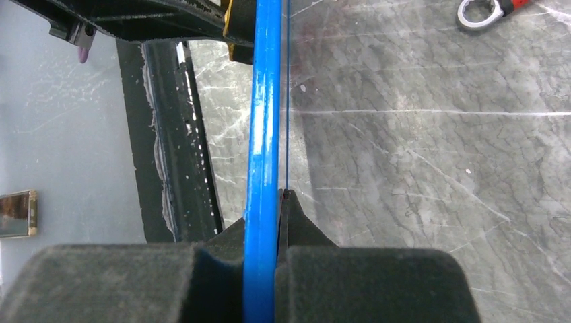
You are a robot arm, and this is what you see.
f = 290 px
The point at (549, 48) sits 0.22 m from the camera.
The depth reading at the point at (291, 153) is 0.31 m.
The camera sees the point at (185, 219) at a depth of 0.36 m.
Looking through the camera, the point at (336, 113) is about 0.29 m away.
